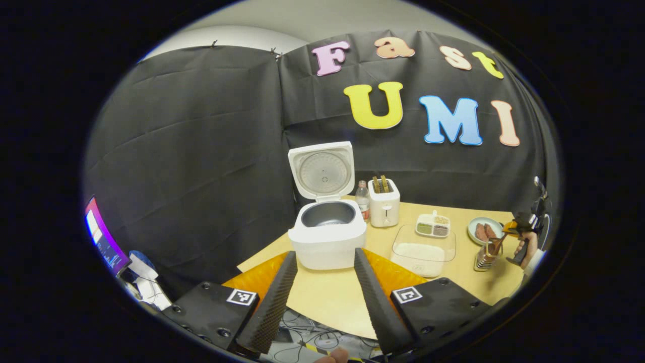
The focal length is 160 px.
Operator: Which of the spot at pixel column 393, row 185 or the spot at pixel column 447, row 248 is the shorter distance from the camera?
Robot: For the spot at pixel column 393, row 185 versus the spot at pixel column 447, row 248, closer to the camera is the spot at pixel column 447, row 248.
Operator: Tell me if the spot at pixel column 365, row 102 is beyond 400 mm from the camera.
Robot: yes
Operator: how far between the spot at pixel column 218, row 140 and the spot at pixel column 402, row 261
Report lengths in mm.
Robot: A straight line from the spot at pixel column 218, row 140 to the spot at pixel column 402, row 261 would be 1138 mm long.
